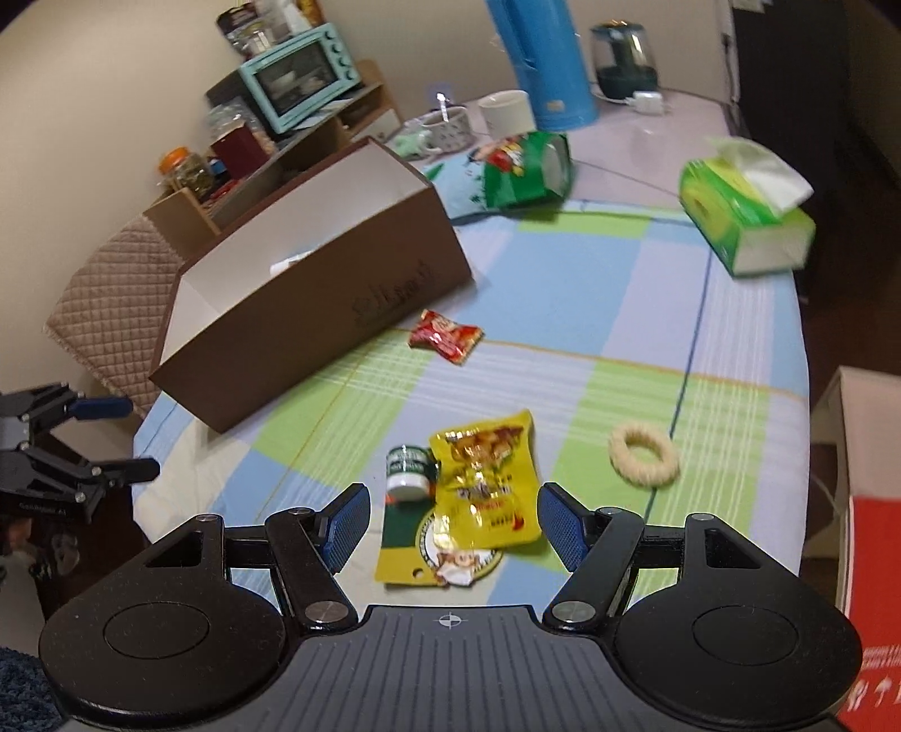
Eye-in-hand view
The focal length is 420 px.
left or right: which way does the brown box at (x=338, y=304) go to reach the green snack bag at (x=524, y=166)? right
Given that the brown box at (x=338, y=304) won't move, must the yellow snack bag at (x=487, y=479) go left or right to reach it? left
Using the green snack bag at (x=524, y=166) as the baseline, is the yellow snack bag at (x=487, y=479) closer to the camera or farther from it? closer
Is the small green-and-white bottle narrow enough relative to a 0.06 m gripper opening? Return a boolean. True
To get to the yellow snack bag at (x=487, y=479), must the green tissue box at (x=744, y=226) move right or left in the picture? left
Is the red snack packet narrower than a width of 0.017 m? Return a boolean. False
